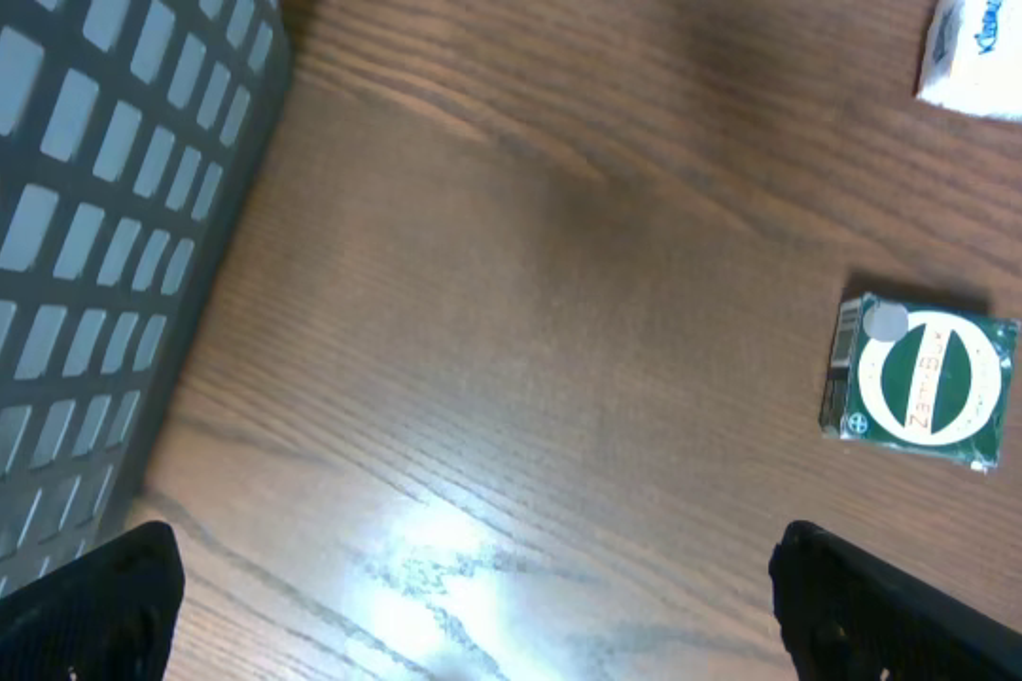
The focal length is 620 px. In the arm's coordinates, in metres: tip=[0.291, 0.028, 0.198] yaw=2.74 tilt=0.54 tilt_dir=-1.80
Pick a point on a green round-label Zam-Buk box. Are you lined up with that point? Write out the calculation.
Green round-label Zam-Buk box: pixel (922, 356)
Spot straight below the gripper: (511, 444)
Gap right in the picture ~ 0.175 m
Gap up in the picture ~ 0.042 m
Picture right, in the arm's axes = (cos(yaw), sin(yaw)) = (cos(2.74), sin(2.74)) = (-0.920, 0.391)
Picture up, in the arm's axes = (-sin(yaw), cos(yaw)) = (-0.391, -0.920)
Move = gap right * picture right + gap up * picture up = 0.175 * (-0.920, 0.391) + 0.042 * (-0.391, -0.920) = (-0.177, 0.030) m
Goal = tip + move = (0.291, 0.028) + (-0.177, 0.030) = (0.114, 0.058) m
Distance to move = sqrt((-0.177)**2 + 0.030**2) = 0.180 m
Lined up (within 0.02 m)? 0.180 >= 0.02, so no
